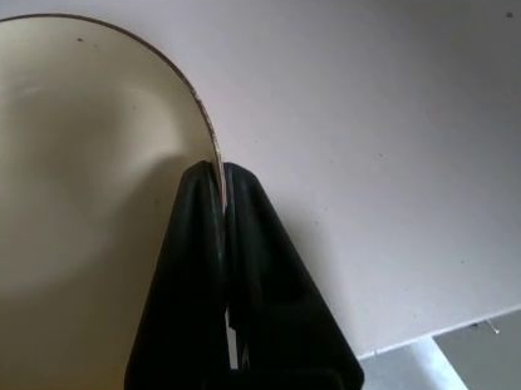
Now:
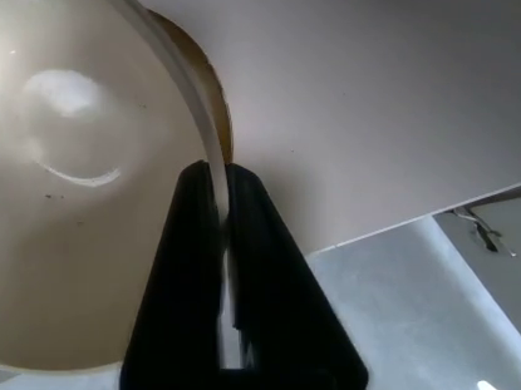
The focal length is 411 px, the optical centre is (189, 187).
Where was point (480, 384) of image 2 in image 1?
out of view
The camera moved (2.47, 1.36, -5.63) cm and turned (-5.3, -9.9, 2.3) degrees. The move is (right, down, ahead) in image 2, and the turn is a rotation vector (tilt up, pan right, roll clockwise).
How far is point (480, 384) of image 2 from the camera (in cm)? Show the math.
Same point in image 1: out of view, so can't triangulate
Depth by eye ≈ 48.2 cm
